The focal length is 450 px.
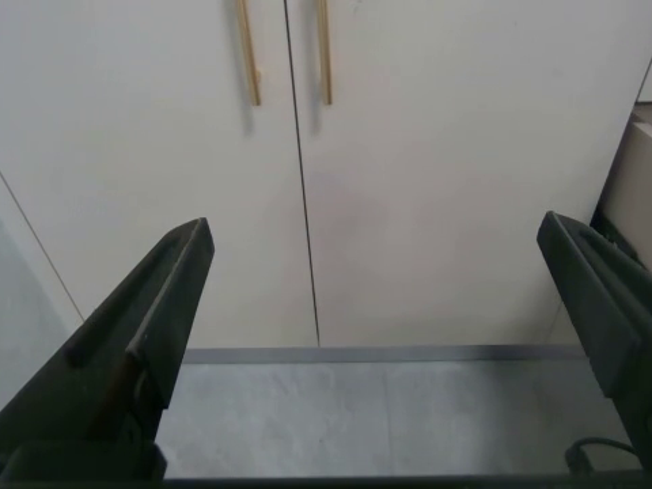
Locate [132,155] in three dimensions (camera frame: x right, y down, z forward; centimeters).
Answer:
(-24.0, -11.1, 56.1)

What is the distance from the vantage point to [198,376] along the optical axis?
2.785 ft

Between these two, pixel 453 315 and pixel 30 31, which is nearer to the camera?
pixel 30 31

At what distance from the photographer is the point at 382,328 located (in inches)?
29.04

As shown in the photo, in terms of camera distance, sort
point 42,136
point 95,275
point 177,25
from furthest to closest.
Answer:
1. point 95,275
2. point 42,136
3. point 177,25

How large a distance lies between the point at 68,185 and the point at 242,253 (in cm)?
24.0

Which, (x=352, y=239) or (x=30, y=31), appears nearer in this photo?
(x=30, y=31)

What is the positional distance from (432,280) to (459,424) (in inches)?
10.64

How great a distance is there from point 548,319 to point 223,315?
1.758 ft

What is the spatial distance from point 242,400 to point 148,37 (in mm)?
603

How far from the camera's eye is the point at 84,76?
50.5 centimetres

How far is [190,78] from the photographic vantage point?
501mm

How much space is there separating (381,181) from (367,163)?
3.1 cm

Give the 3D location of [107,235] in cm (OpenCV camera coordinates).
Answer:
(-30.6, -1.2, 63.6)

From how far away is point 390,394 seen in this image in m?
0.796

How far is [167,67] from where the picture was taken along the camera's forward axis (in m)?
0.495

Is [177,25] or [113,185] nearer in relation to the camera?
[177,25]

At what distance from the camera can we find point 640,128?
1.695ft

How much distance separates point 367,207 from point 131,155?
12.05 inches

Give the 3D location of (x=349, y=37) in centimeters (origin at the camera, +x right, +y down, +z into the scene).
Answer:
(2.6, -22.0, 47.0)

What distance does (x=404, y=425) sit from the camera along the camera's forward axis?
0.746 m

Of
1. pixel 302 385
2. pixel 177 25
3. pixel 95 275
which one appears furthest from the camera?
pixel 302 385

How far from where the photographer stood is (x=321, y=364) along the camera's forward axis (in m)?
0.855
